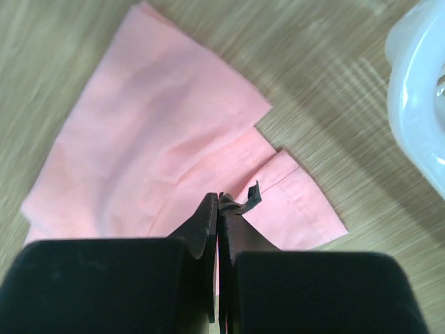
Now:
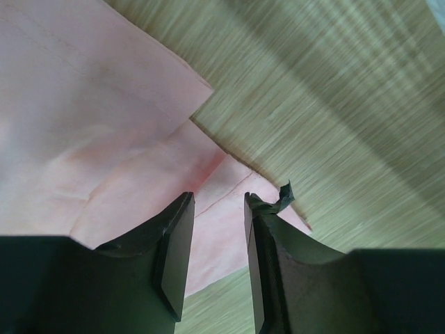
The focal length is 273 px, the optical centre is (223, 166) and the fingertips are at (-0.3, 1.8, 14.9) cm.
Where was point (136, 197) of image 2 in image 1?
[209, 184]
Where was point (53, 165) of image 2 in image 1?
[160, 155]
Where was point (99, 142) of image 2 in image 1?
[192, 141]
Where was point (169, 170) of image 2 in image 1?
[235, 163]
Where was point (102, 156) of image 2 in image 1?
[192, 151]
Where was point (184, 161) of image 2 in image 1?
[246, 156]
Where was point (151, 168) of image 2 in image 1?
[222, 161]
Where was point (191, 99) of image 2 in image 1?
[257, 112]
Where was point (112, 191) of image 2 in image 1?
[193, 179]
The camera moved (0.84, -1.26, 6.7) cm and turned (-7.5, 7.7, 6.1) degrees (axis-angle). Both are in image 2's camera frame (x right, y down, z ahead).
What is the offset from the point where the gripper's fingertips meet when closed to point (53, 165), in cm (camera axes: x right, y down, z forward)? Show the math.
Match in image 1: (160, 155)
Lens distortion: small
Corrected for the turn = (160, 155) rotated by (7.5, -7.7, -6.1) degrees = (116, 127)
Parallax in x = 116 - 53 = 63 px
Pixels from centre = 116 - 223 = -107 px
Depth = (focal length * move right - pixels from centre * move ahead) / parallax = (273 * 0.84 - (-107) * 6.7) / 63 = (229.32 - (-716.9)) / 63 = 946.22 / 63 = 15.0 cm
Right of the camera = (x - centre x) * depth / focal length = (53 - 223) * 15.0 / 273 = -9.3 cm
Down from the camera = (y - centre y) * depth / focal length = (165 - 166) * 15.0 / 273 = -0.1 cm
Offset = (right, down, depth) - fingertips = (-9.3, -0.1, 15.0) - (-0.3, 1.8, 14.9) = (-9.0, -1.9, 0.1) cm
Is that point where the fingertips would close? no
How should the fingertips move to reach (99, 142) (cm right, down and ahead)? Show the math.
Match in image 1: (192, 141)
Lens distortion: small
Corrected for the turn = (192, 141) rotated by (7.5, -7.7, -6.1) degrees = (148, 109)
Parallax in x = 148 - 99 = 49 px
Pixels from centre = 148 - 223 = -75 px
Depth = (focal length * move right - pixels from centre * move ahead) / parallax = (273 * 0.84 - (-75) * 6.7) / 49 = (229.32 - (-502.5)) / 49 = 731.82 / 49 = 14.9 cm
Right of the camera = (x - centre x) * depth / focal length = (99 - 223) * 14.9 / 273 = -6.8 cm
Down from the camera = (y - centre y) * depth / focal length = (142 - 166) * 14.9 / 273 = -1.3 cm
Offset = (right, down, depth) - fingertips = (-6.8, -1.3, 14.9) - (-0.3, 1.8, 14.9) = (-6.5, -3.1, 0.0) cm
Is that point where the fingertips would close? no
